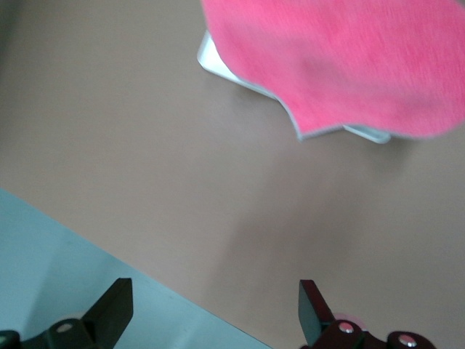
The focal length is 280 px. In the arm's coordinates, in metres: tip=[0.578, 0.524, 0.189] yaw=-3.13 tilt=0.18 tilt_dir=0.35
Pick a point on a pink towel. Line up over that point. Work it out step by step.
Pink towel: at (378, 65)
Spot straight below the gripper: (251, 206)
Offset right in the image ~ 0.106 m
Offset up in the image ~ 0.133 m
Image right, in the arm's axes = (cos(yaw), sin(yaw)) = (cos(-3.13), sin(-3.13)) = (-1.000, -0.012)
Image up, in the arm's axes = (-sin(yaw), cos(yaw)) = (0.012, -1.000)
Move = offset right * image right + offset up * image up = 0.106 * (-1.000, -0.012) + 0.133 * (0.012, -1.000) = (-0.104, -0.134) m
Target = tip + move = (0.578, 0.524) + (-0.104, -0.134) = (0.474, 0.390) m
Distance to move = sqrt((-0.104)**2 + (-0.134)**2) = 0.170 m
Lined up before the move (within 0.02 m)? 0.170 >= 0.02, so no
